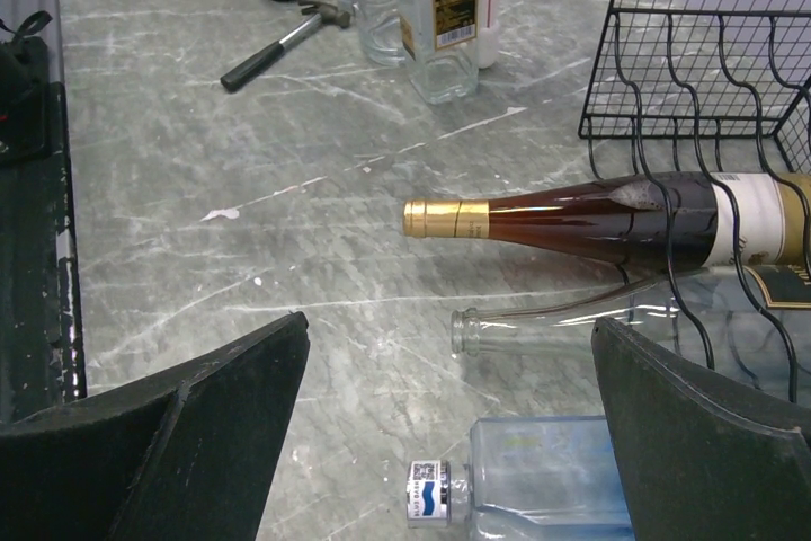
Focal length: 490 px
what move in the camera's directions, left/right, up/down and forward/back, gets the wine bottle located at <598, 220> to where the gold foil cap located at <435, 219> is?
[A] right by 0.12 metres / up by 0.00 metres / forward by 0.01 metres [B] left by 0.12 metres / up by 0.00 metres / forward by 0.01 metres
B
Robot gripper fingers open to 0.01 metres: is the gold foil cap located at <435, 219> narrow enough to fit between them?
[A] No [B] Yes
A
